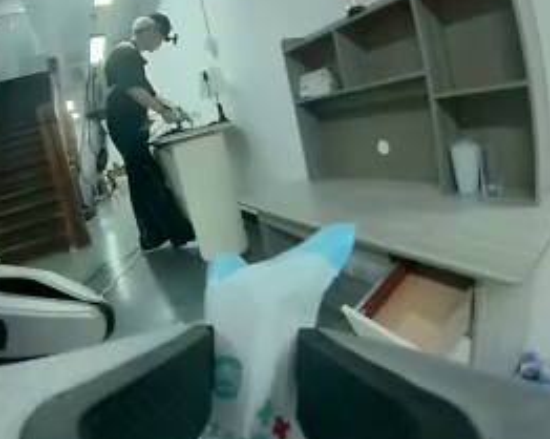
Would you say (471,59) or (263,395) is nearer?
(263,395)

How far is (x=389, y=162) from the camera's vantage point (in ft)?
3.67

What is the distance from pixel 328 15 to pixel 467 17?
1.867ft

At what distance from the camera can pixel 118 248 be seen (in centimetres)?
239.5

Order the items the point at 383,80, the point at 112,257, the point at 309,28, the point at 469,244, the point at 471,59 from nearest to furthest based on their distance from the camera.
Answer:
the point at 469,244
the point at 471,59
the point at 383,80
the point at 309,28
the point at 112,257

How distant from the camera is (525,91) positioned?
64.3cm

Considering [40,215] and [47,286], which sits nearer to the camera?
[47,286]

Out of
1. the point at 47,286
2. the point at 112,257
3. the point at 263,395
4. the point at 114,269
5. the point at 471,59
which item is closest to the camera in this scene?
the point at 263,395

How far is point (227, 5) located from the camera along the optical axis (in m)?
1.66

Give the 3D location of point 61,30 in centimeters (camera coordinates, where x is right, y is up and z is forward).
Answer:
(-281.3, 240.7, 318.3)

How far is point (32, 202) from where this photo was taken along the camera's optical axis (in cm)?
284.9

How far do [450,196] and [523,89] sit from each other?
343mm

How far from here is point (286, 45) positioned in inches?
46.40

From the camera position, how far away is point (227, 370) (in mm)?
105

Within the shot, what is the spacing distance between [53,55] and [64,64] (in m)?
0.26

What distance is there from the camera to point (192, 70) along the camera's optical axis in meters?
2.41

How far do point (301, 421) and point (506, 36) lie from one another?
3.049 feet

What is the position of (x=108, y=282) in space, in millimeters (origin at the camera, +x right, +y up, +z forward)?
(-1017, -411, 1819)

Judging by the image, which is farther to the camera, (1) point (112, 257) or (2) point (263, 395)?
(1) point (112, 257)

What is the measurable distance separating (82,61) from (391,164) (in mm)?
4804

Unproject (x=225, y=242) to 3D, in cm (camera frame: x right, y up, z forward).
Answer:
(-27.6, -13.3, 178.0)

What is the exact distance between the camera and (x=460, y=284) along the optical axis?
636mm

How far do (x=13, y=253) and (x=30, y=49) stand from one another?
15.121 ft
